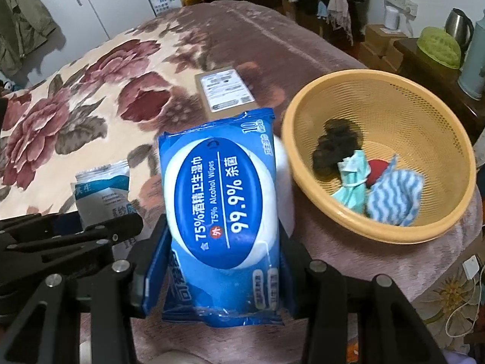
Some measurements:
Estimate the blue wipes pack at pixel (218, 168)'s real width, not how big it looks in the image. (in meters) 0.049
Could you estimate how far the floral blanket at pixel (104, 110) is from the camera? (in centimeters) 63.3
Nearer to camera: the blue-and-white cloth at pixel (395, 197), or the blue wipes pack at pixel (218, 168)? blue wipes pack
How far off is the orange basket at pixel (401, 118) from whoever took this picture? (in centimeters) 29.2
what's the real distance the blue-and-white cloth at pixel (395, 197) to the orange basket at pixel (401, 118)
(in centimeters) 16.7
